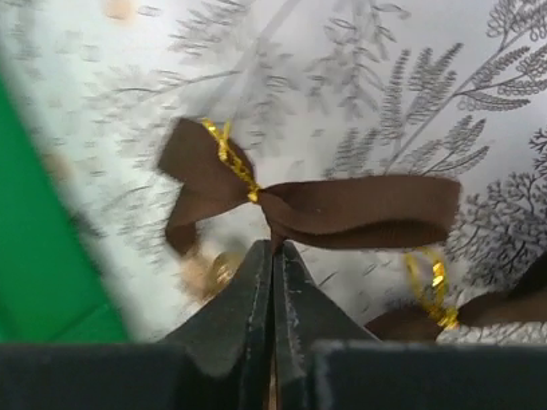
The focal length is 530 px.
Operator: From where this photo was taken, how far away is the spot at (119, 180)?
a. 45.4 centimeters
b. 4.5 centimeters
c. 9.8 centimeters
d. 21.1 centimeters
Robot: d
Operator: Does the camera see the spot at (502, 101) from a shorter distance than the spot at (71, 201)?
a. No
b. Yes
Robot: b
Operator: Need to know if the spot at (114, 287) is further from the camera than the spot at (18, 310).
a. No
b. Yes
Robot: b
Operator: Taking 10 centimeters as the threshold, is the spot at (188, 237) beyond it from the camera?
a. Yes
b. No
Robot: a
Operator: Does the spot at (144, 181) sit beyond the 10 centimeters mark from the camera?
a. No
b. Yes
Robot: b
